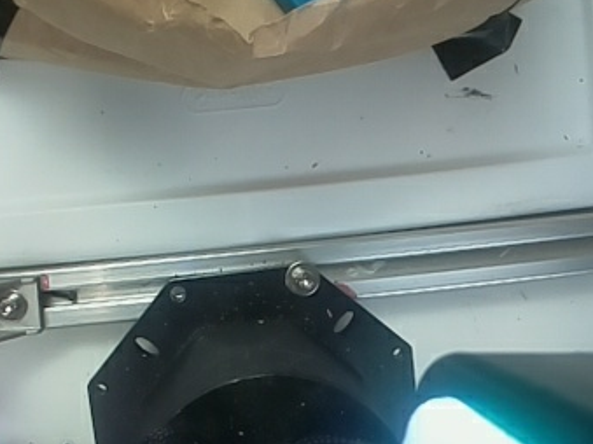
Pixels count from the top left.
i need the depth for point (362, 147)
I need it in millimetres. 287mm.
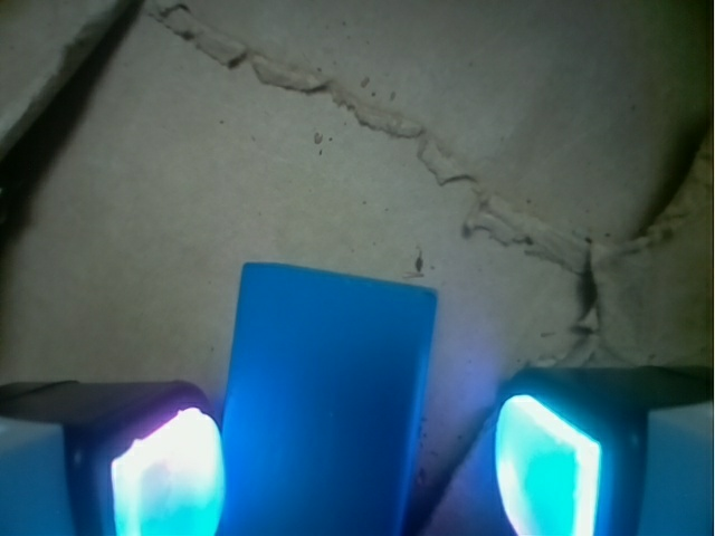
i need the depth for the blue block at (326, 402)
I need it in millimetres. 65mm.
